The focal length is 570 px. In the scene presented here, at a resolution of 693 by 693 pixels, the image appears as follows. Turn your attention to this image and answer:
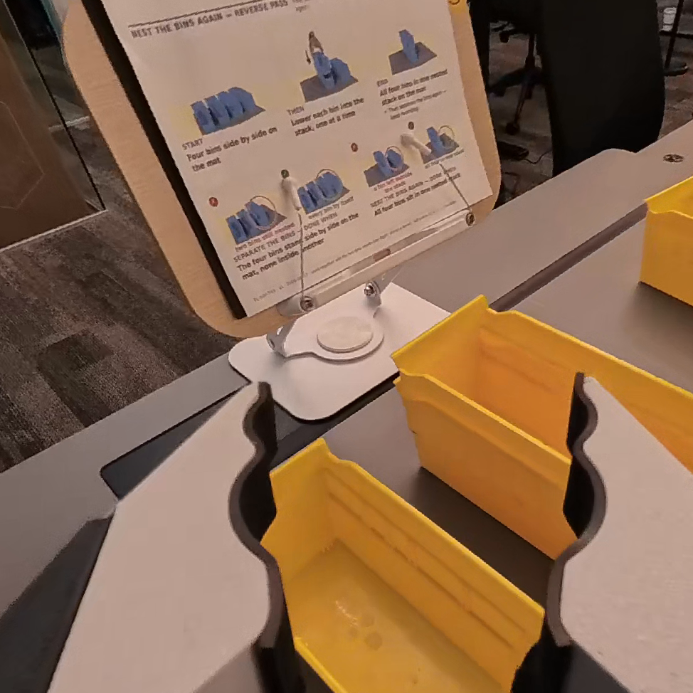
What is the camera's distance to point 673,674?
5.7 centimetres

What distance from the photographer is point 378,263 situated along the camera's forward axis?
51.1cm

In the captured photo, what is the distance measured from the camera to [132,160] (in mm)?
420

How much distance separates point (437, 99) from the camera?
0.54 metres

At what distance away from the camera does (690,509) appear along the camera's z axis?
3.17 inches

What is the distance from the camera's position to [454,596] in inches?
13.34

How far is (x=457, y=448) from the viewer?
42.8 centimetres

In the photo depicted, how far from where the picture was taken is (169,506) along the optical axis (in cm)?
9.4

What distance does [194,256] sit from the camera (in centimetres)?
44.6
